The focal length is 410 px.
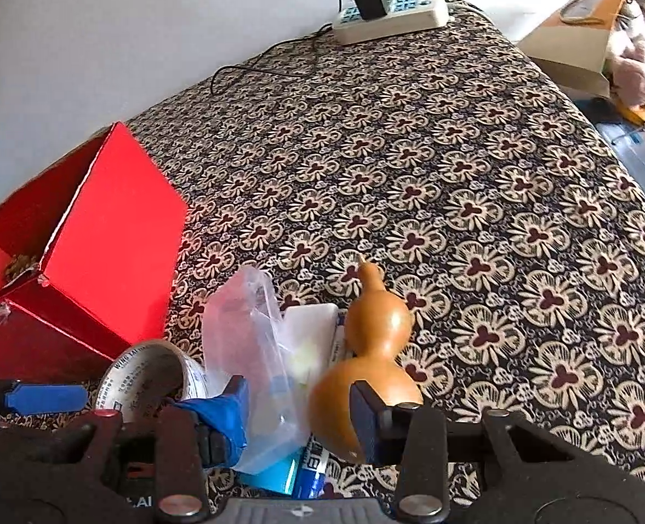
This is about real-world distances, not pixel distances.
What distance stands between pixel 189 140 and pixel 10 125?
54.4cm

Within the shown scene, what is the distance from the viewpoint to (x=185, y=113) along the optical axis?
2.032 feet

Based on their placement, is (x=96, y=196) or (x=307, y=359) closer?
(x=307, y=359)

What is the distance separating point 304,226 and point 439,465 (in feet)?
0.92

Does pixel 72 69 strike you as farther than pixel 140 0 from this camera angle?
Yes

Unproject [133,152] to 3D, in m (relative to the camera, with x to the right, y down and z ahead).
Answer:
(-0.179, -0.108, 0.353)

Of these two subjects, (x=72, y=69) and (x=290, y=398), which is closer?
(x=290, y=398)

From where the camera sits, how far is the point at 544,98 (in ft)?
1.09

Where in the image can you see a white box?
(310,329)

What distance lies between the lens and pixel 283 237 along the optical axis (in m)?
0.33

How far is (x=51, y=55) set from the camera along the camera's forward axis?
1.965 ft

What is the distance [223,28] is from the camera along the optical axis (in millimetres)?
630

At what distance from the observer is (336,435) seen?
0.600ft

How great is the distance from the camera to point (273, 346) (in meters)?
0.24

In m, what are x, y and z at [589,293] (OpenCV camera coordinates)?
(0.163, 0.016, 0.211)

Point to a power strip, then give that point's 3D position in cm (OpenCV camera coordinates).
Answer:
[394, 13], at (10.6, -35.8, 50.3)

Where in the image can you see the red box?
[69, 280]

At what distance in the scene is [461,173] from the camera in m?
0.31

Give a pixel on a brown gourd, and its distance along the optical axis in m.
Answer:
(372, 351), 0.216 m

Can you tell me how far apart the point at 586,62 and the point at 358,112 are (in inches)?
13.46

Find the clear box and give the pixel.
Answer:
(257, 362)

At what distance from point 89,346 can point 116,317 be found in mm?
38
